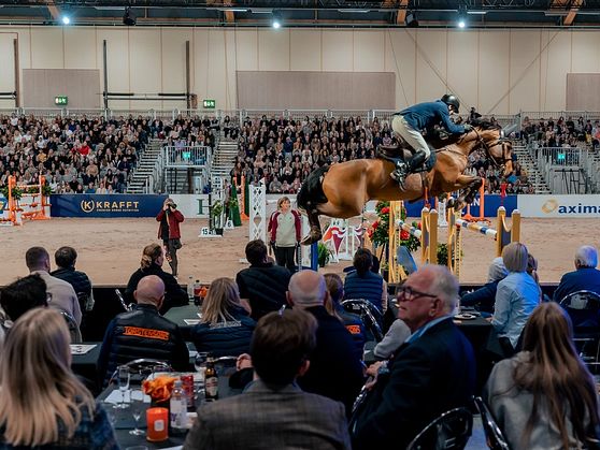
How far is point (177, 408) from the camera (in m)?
3.83
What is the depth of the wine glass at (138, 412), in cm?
403.1
